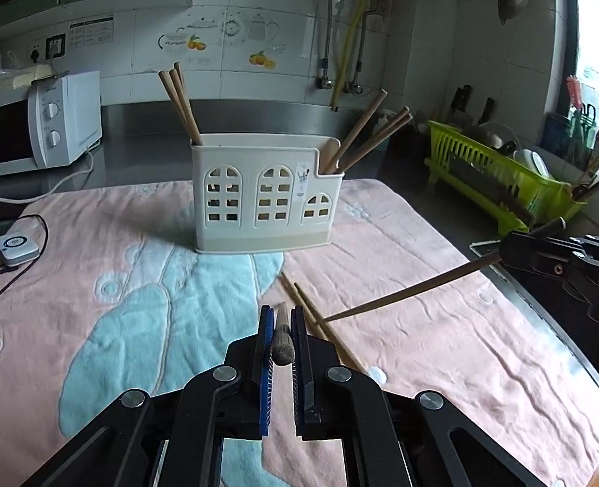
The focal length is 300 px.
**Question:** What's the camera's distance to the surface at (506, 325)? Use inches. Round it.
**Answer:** 13

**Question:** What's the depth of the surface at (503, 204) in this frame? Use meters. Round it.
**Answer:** 0.58

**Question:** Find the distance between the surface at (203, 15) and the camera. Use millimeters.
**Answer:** 771

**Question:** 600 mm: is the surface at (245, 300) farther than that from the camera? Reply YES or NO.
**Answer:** NO

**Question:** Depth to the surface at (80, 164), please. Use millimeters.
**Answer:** 623

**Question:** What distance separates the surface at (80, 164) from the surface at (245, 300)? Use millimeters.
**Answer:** 667

